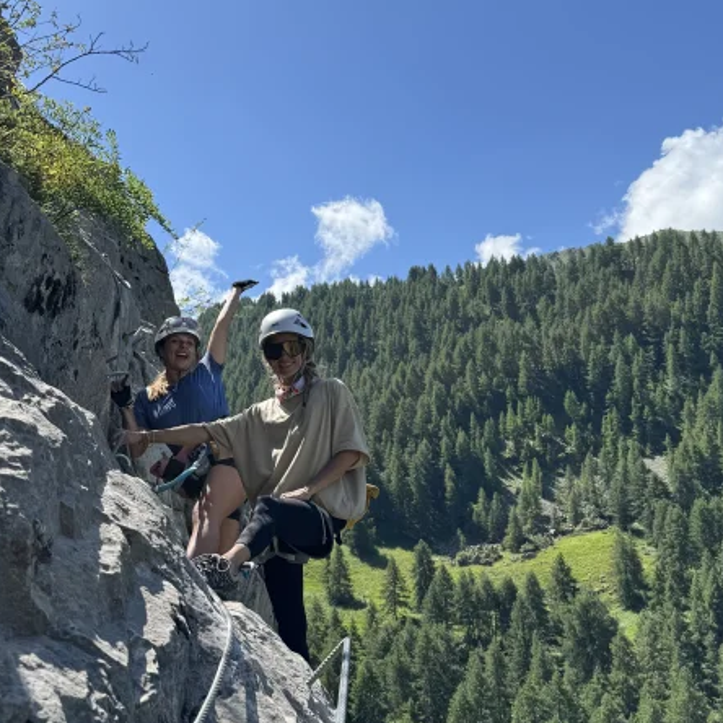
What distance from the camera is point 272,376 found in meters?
6.64

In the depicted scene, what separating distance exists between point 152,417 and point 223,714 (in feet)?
13.8

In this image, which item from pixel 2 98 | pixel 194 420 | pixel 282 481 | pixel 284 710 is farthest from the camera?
pixel 2 98

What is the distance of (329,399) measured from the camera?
6.49 m

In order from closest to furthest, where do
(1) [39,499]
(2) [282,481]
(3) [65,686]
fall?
(3) [65,686] → (1) [39,499] → (2) [282,481]

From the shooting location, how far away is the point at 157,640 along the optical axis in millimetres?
4346

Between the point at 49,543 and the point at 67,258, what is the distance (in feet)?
20.6

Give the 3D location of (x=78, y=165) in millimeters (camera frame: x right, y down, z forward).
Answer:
(-3984, -2755, 10907)

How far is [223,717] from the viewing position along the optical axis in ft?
14.5

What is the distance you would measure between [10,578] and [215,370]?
525 centimetres

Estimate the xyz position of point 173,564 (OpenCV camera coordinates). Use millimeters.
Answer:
(-1298, 1394, 5295)

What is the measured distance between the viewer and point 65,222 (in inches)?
406

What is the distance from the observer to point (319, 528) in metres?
6.09

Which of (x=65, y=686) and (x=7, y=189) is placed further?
(x=7, y=189)

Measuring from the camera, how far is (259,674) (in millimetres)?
5185

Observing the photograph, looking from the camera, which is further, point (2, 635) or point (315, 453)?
point (315, 453)

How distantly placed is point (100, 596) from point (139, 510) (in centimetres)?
135

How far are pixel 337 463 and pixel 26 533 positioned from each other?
9.55ft

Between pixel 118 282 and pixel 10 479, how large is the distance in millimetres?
8527

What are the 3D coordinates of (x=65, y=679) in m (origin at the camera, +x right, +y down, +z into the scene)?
(-1.34, 1.44, 3.46)

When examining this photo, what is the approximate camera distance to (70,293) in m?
9.72

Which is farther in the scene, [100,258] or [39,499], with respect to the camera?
[100,258]

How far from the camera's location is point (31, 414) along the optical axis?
15.3ft
